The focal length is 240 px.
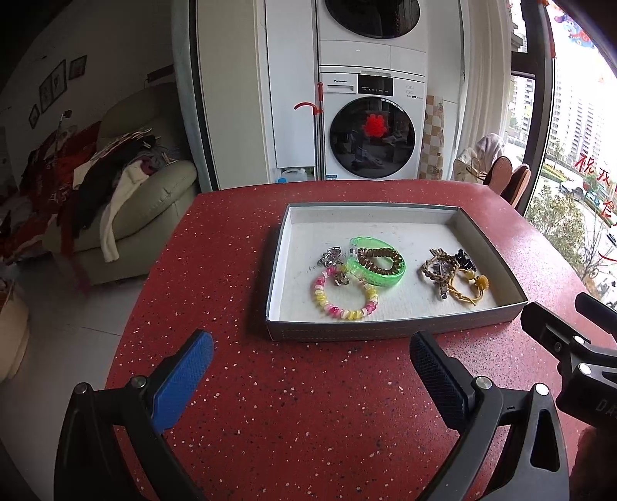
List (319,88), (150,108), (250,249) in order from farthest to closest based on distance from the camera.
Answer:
(150,108), (319,88), (250,249)

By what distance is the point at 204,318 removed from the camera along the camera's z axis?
24.0 cm

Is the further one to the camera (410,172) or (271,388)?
(410,172)

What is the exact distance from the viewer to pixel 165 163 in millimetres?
894

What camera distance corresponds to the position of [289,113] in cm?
109.6

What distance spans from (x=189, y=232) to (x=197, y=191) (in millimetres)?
858

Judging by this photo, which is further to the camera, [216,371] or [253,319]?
[253,319]

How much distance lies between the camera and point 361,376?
0.614 ft

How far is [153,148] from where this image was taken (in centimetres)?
89.6

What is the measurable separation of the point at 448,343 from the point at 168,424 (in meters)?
0.238

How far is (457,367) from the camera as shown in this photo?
0.073 meters

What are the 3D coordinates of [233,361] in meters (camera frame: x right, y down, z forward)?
(-0.072, 0.092, 0.202)

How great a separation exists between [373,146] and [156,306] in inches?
50.65

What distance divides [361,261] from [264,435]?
0.207m

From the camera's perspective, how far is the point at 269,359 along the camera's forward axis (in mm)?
203

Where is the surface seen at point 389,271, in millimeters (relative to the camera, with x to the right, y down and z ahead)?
(89, 9, 260)

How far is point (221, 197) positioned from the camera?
464mm

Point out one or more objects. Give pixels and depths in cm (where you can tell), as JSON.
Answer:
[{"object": "window", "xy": [579, 174]}, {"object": "yellow cord bracelet", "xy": [472, 287]}, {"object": "black clip", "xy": [465, 258], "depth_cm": 26.3}, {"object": "brown coil hair tie", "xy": [380, 256]}, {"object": "shallow grey tray", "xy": [390, 332], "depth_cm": 20.1}, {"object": "red speckled table", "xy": [301, 405], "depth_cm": 17.0}]
